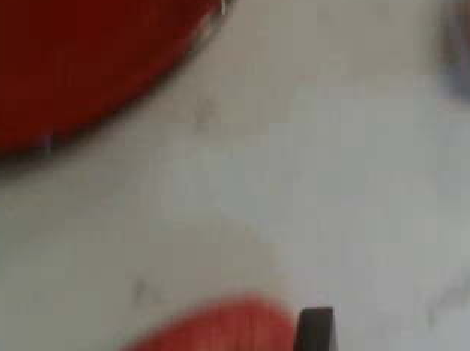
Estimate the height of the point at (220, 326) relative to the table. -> Its height is 2.9 centimetres.
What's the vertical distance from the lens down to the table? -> It's 37.8 centimetres up.
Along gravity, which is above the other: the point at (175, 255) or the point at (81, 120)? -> It's the point at (81, 120).
